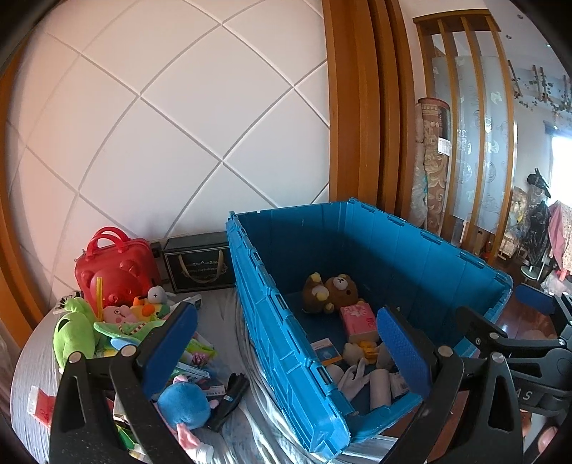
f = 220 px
The additional distance from the camera to the spot at (359, 194), beyond the spot at (137, 159), is 0.287m.
The spot at (210, 306) sits 0.640m from the camera.
The actual distance between the spot at (210, 306) and the spot at (359, 194) is close to 0.733m.
The distance from the spot at (225, 419) to the spot at (137, 159) is 0.811m.
In this image, the depth of the spot at (225, 419) is roughly 0.308m.
The spot at (219, 344) lies at a distance from the spot at (354, 134) of about 0.891m.
The distance from the camera to the spot at (354, 134) is 0.802m.
The camera is separated from the spot at (347, 161) by 0.837m.
